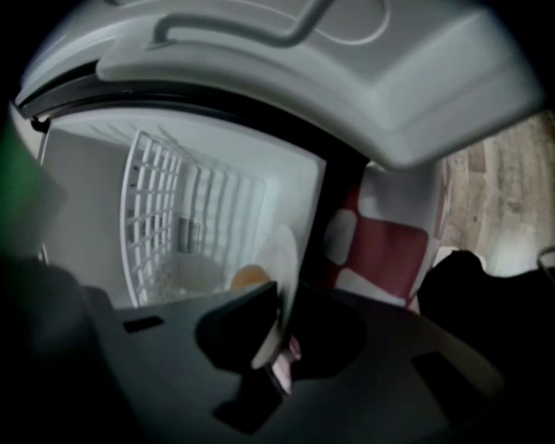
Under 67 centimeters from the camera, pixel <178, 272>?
yep

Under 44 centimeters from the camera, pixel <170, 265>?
yep

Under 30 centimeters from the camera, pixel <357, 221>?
yep

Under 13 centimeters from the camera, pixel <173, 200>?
nope

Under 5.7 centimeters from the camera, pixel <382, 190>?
nope

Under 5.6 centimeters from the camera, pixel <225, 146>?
nope

